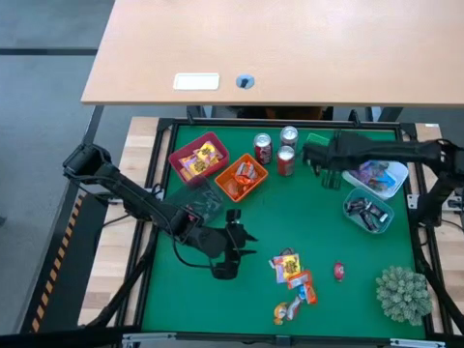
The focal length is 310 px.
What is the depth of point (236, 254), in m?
0.813
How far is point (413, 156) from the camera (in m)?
0.680
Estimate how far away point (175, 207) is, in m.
0.730
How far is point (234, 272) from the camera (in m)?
0.785
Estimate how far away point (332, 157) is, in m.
0.779
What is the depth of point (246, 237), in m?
0.855
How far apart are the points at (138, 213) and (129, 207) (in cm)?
3.1
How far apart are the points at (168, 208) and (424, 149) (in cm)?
59.8
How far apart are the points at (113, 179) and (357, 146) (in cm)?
55.7
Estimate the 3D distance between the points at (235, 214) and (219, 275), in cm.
16.2
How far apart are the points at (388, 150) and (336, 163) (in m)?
0.122
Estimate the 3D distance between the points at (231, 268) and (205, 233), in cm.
14.7
